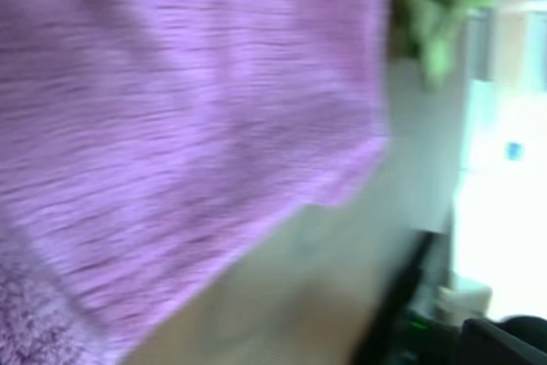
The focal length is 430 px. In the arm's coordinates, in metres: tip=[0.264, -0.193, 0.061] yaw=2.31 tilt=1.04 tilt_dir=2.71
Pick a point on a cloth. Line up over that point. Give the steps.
Cloth: at (97, 107)
Where the gripper would land: (47, 279)
Offset right in the image ≈ 0.016 m
Offset up in the image ≈ 0.055 m
Image right, in the arm's axes = (cos(yaw), sin(yaw)) = (cos(2.31), sin(2.31)) = (-0.674, 0.739)
Image up, in the arm's axes = (-sin(yaw), cos(yaw)) = (-0.739, -0.674)
Move = offset right × image right + offset up × image up = 0.016 × (-0.674, 0.739) + 0.055 × (-0.739, -0.674) = (-0.051, -0.025) m
Target = tip + move = (0.264, -0.193) + (-0.051, -0.025) = (0.213, -0.218) m
Length of the move = √((-0.051)² + (-0.025)²) = 0.057 m
Lined up before the move (within 0.02 m)? 0.057 ≥ 0.02, so no
